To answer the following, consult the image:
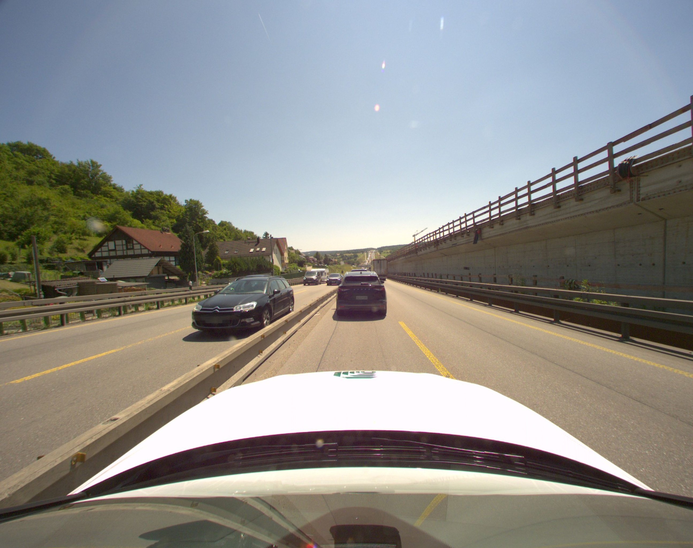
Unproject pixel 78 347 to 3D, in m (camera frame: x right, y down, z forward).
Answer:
(-5.96, 1.62, 5.67)

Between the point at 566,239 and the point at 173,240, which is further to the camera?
the point at 173,240

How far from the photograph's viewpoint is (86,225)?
49.8 meters

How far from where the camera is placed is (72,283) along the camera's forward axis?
73.0 feet

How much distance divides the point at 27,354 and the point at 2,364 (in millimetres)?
643

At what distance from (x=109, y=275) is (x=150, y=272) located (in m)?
4.42

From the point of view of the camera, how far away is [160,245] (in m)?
41.8

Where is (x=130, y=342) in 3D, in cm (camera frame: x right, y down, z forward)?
(-517, 162, 606)

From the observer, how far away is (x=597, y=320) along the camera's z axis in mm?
7266

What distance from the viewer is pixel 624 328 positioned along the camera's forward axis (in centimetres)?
650

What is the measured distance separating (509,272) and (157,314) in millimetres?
19391

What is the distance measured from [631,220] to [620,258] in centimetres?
146

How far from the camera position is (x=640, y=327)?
614 cm

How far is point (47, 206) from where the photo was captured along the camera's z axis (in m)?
43.7

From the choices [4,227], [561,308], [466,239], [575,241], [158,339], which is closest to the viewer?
[158,339]

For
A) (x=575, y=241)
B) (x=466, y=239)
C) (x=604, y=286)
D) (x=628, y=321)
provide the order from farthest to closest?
(x=466, y=239) → (x=575, y=241) → (x=604, y=286) → (x=628, y=321)

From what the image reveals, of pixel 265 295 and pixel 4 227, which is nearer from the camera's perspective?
pixel 265 295

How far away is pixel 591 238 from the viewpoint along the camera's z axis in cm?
1099

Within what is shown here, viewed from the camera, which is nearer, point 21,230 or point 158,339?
point 158,339

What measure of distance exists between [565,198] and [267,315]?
12.7m

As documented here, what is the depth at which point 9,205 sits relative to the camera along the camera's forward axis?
37174 mm

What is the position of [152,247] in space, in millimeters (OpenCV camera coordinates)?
(-30335, -3676, 39500)

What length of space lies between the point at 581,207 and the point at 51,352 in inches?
651
